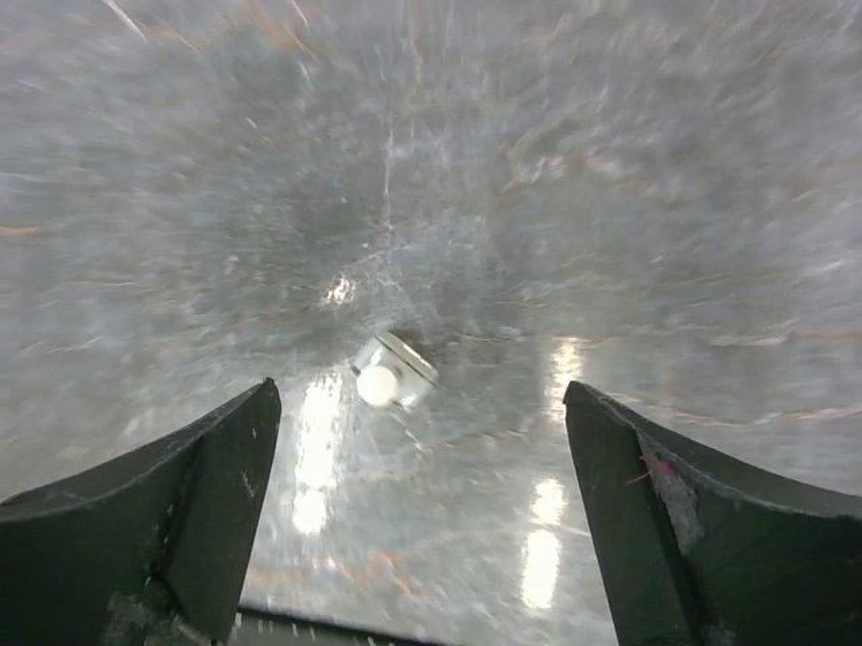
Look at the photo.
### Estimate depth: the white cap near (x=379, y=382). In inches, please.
The depth is 7.9in.

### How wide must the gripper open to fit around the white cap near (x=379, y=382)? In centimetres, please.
About 1.5cm, judging by the image.

